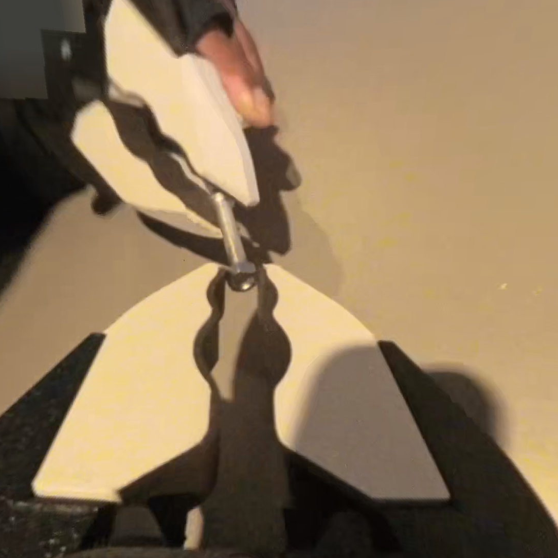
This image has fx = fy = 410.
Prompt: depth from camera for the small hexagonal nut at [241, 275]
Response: about 13.3 cm

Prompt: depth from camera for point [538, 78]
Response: about 19.9 cm

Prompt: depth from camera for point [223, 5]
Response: about 16.7 cm

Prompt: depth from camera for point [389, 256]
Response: about 18.6 cm

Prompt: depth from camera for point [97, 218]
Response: about 28.6 cm

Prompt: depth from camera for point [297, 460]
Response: about 6.7 cm

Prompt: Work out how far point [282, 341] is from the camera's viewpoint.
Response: about 9.3 cm

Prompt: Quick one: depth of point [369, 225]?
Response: about 19.8 cm

